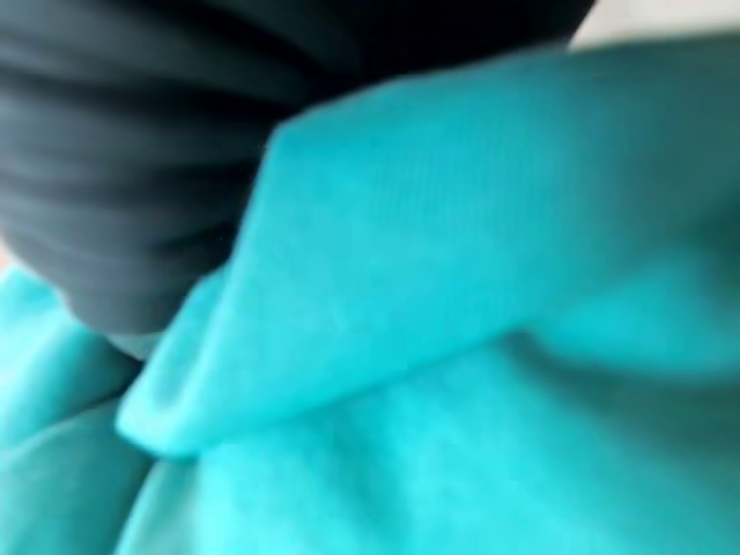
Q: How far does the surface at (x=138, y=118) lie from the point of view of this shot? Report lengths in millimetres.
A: 64 mm.
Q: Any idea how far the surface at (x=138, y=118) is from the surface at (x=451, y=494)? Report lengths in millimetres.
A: 80 mm.
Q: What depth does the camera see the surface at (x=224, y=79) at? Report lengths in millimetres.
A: 62 mm.
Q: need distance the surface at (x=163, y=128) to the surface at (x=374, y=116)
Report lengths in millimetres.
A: 39 mm.
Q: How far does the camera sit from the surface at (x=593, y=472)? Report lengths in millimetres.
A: 48 mm.
